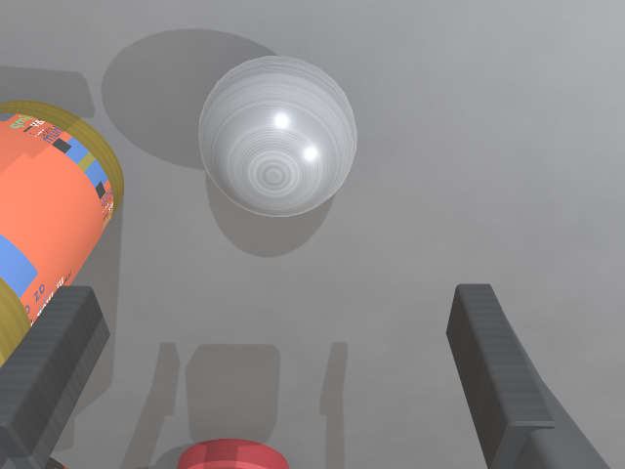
- Tell me the distance from the viewpoint to the ball. Answer in millimetres. Answer in JSON.
- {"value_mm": 142}
- Could you tell me how far to the left or right the spot at (421, 242) is from the fingers in millimetres? Answer in JSON. Positive means right.
- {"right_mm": 64}
- In this image, how far are the gripper's fingertips from the spot at (428, 191) in millimetres? Answer in JSON.
- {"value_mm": 139}
- Left or right of the gripper: the spot at (122, 337)? Answer in JSON.
- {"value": "left"}
